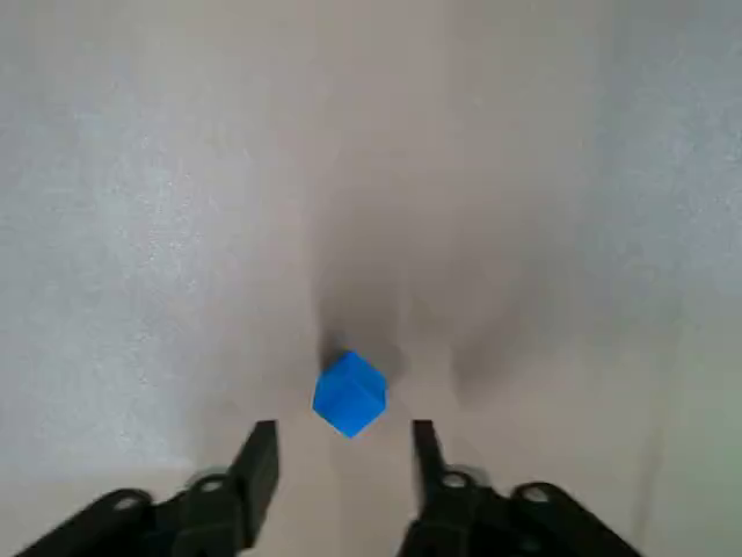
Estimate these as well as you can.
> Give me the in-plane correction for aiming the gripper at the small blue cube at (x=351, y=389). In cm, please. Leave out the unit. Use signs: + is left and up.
-0.1, +1.6
